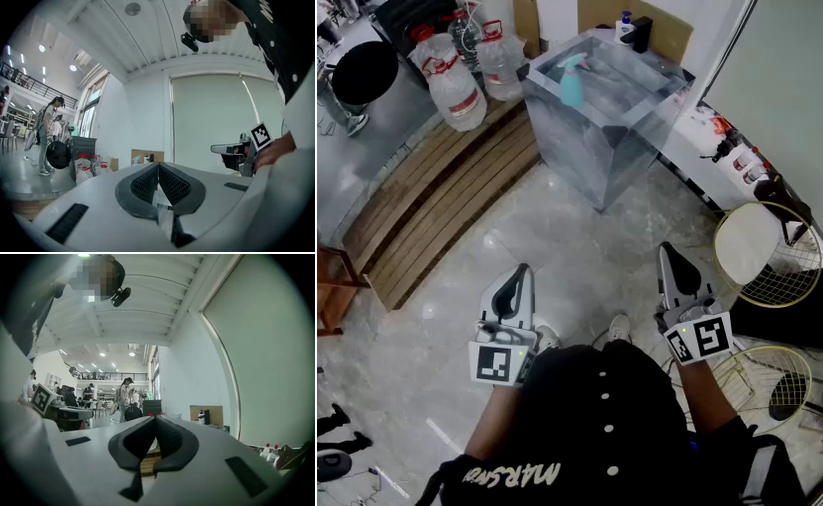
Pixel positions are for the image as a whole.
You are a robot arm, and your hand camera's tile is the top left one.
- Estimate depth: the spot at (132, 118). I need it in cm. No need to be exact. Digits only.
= 143
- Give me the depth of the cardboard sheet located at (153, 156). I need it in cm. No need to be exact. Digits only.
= 104
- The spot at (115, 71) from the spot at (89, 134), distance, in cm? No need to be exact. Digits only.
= 291
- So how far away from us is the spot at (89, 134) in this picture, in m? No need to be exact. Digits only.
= 2.58
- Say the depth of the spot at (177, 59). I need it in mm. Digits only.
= 1219
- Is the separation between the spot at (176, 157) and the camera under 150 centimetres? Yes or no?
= yes
